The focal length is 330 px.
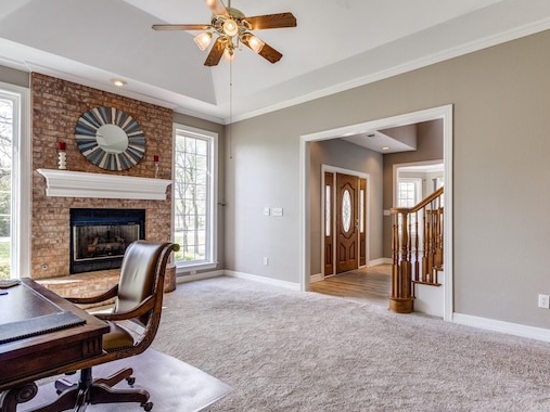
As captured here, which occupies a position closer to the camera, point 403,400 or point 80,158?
point 403,400

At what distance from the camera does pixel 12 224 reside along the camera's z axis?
4162mm

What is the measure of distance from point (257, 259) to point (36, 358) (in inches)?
173

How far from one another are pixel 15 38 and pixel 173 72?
5.35 ft

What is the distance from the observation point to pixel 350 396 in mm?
2113

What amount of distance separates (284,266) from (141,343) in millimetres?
3377

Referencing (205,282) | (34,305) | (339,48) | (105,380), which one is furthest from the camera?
(205,282)

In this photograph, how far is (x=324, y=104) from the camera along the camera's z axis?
15.5ft

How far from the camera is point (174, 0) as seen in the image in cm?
360

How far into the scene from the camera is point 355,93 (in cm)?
435

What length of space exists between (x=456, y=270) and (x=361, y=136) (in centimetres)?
336

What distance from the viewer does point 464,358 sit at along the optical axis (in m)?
2.56

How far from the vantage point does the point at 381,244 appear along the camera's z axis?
758cm

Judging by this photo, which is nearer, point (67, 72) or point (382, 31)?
point (382, 31)

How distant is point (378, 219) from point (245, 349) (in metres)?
5.44

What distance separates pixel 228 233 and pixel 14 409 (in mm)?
4757

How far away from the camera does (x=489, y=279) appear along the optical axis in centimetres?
316

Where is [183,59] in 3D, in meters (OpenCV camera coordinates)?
(-1.20, -1.97, 4.55)

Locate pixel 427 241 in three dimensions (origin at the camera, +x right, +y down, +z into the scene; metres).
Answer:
(1.88, 0.43, 3.88)

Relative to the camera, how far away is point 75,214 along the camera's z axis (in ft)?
15.1

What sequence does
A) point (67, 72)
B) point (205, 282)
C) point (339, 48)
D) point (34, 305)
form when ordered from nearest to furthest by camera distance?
point (34, 305) → point (339, 48) → point (67, 72) → point (205, 282)

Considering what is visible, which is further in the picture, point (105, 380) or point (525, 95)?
point (525, 95)

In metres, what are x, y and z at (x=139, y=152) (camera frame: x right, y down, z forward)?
(-2.02, -0.81, 5.14)
